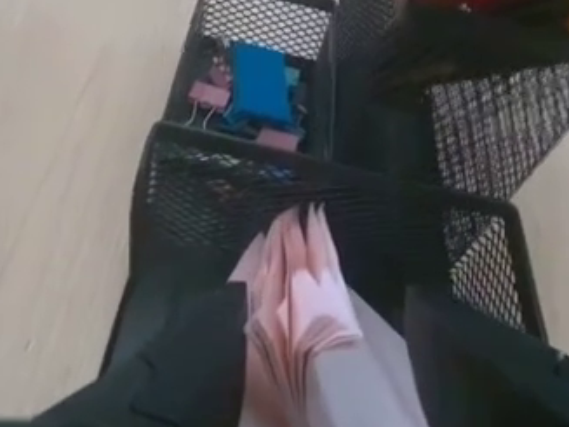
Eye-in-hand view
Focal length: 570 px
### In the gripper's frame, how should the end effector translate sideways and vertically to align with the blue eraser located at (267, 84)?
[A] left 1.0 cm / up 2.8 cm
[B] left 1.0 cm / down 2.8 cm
A

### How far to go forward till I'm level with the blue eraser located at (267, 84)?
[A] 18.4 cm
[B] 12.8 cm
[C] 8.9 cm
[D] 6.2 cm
B

